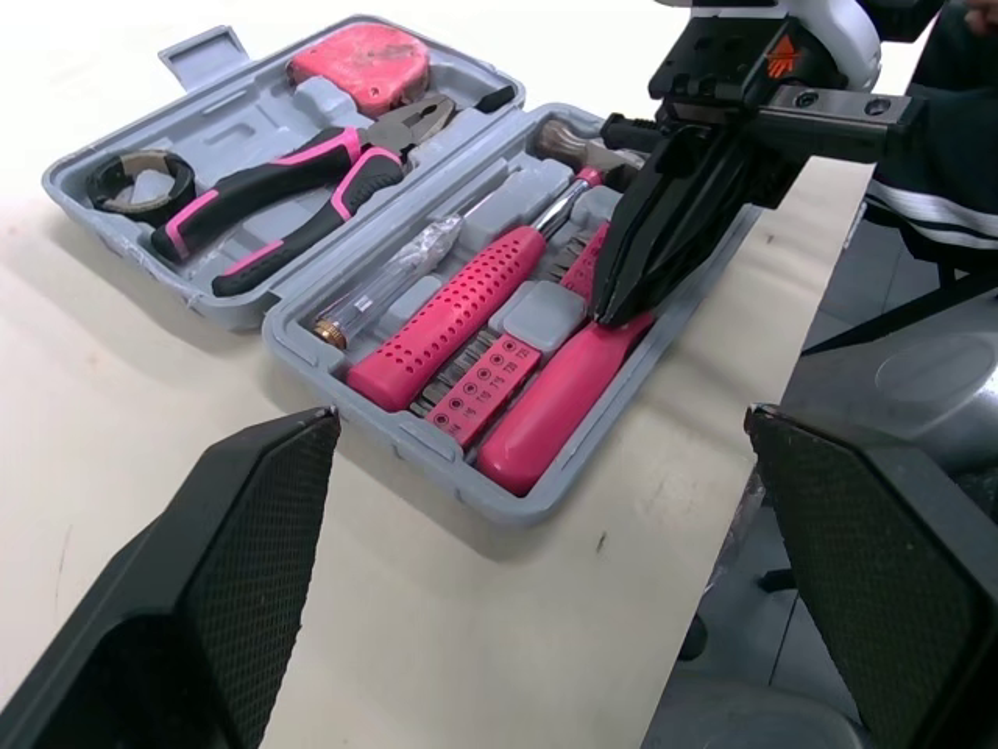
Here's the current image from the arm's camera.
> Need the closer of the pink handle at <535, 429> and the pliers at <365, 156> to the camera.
The pink handle
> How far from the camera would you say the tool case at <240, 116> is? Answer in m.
0.30 meters
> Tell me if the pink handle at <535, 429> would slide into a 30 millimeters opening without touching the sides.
Yes
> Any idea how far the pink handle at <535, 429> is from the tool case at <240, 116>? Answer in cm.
22 centimeters
